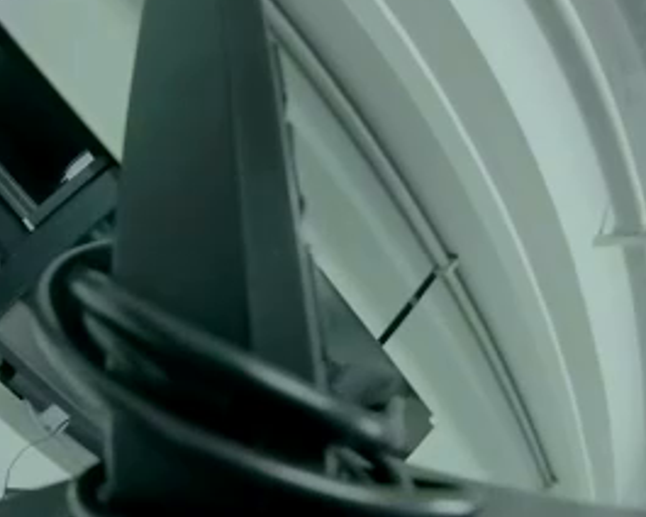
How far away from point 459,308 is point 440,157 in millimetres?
626

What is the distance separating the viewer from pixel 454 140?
106.8 cm

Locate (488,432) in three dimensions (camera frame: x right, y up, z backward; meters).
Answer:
(0.793, -0.794, -1.589)

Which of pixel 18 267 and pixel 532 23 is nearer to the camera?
pixel 18 267

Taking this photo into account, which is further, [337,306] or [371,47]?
[371,47]

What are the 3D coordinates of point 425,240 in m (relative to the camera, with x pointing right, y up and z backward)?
(0.360, 0.064, -1.298)

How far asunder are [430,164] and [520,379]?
114.8cm

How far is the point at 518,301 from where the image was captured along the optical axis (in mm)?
1297

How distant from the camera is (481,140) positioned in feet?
3.760

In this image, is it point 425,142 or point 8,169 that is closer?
point 8,169

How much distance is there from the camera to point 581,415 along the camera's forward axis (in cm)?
174.3

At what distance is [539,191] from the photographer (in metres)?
1.161

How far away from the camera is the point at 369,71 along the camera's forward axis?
994 millimetres

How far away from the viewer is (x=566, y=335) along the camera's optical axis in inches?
58.38

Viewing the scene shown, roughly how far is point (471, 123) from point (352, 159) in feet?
1.303

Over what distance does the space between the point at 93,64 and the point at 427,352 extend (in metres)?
1.384

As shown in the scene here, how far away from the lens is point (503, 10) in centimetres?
96.7

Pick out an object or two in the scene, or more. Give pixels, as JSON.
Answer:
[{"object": "keyboard", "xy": [208, 135]}]
